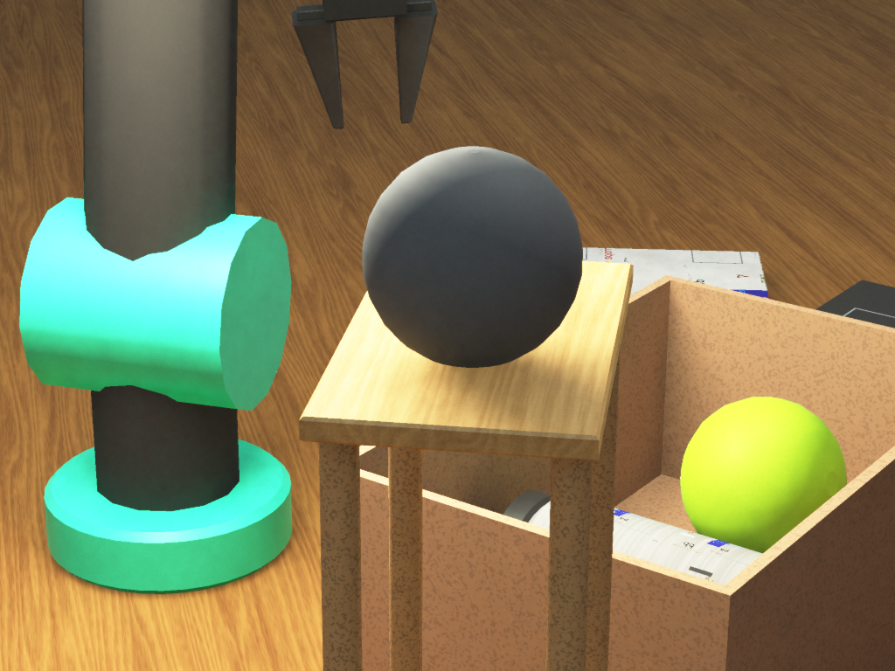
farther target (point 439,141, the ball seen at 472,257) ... Point 439,141.
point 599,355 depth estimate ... 0.647m.
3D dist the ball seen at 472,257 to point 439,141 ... 1.210m.
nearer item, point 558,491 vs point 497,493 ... Point 558,491.
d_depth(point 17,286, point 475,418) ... 0.863m.
